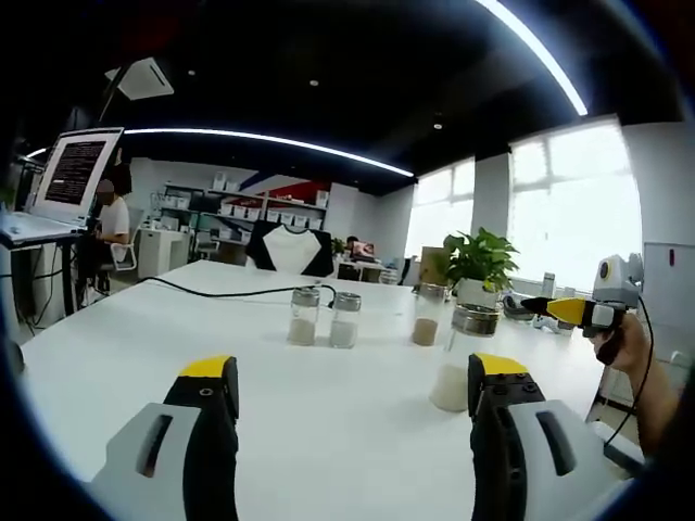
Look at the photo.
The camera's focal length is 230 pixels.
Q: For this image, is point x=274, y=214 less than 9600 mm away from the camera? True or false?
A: true
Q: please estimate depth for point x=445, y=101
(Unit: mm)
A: 1957 mm
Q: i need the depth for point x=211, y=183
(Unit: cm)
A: 429.6 cm
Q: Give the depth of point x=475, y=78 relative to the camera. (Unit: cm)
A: 145.1 cm
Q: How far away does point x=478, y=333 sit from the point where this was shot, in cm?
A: 20.0 cm
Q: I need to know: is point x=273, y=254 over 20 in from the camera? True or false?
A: true
